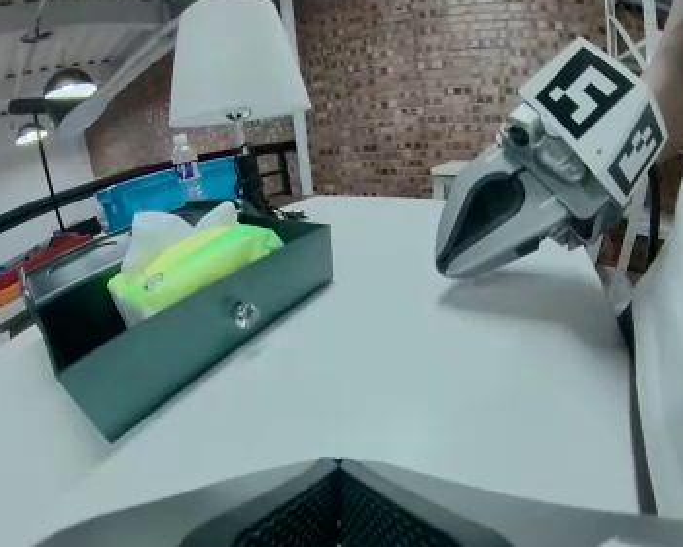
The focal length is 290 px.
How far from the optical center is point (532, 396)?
144mm

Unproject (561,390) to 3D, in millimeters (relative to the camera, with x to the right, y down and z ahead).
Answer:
(134, 66, 144)

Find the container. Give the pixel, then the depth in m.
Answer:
(197, 328), 0.178 m

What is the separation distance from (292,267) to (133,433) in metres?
0.169

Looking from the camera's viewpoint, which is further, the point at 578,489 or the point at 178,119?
the point at 178,119

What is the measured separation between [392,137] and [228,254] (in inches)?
79.69

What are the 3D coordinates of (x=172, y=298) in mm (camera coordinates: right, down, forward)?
(-113, 15, 180)

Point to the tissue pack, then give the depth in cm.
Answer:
[185,261], 19.9 cm

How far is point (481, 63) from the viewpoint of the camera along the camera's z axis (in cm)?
152.2

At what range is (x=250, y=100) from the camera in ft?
1.220

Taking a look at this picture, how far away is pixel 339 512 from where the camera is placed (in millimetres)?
85

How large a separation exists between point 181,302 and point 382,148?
211.0cm

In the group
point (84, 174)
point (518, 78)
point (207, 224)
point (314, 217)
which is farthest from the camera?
point (84, 174)

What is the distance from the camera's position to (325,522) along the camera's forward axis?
0.262 feet

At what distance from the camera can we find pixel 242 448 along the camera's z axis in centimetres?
12.9

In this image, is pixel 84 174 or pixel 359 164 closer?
pixel 359 164

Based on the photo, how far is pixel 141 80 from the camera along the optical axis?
9.199ft

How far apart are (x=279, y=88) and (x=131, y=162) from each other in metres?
4.289

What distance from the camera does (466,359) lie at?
0.179m
